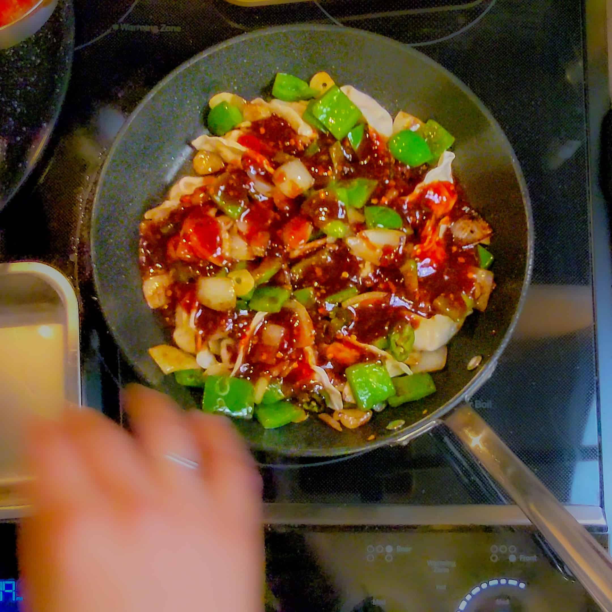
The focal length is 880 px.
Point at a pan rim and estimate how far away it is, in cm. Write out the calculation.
Position in the image: (515, 167)
Edge pixels: (178, 67), (488, 379)
Size in the image = √((488 − 178)² + (379 − 67)²) = 440 px
Actual size ≈ 28.5 cm
Distance = focal length × actual size / size in the image = 880 × 28.5 / 440 = 57.0 cm
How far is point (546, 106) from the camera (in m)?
0.640
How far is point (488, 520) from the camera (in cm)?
57.3
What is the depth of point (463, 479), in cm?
59.0
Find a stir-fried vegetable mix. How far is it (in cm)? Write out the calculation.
Position in the image: (314, 258)
Edge pixels: (221, 412), (402, 111)
Size in the image = √((402 − 221)² + (412 − 111)²) = 351 px
Actual size ≈ 24.6 cm
Distance = focal length × actual size / size in the image = 880 × 24.6 / 351 = 61.7 cm
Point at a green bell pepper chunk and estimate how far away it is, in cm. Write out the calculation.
Position in the image: (336, 112)
Edge pixels: (323, 93), (349, 131)
Size in the image = √((349 − 323)² + (131 − 93)²) = 46 px
Actual size ≈ 3.2 cm
Distance = focal length × actual size / size in the image = 880 × 3.2 / 46 = 61.2 cm
